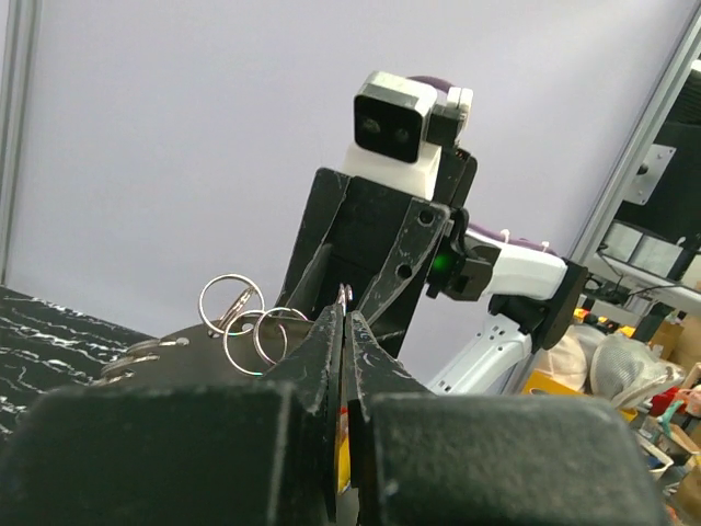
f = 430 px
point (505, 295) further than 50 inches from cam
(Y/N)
N
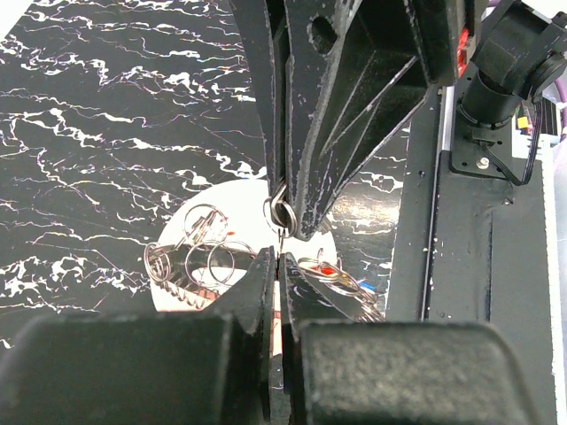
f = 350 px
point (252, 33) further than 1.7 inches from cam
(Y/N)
Y
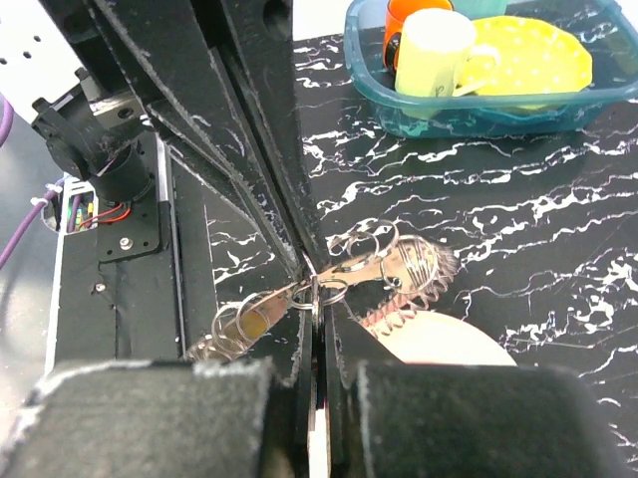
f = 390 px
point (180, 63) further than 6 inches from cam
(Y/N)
N
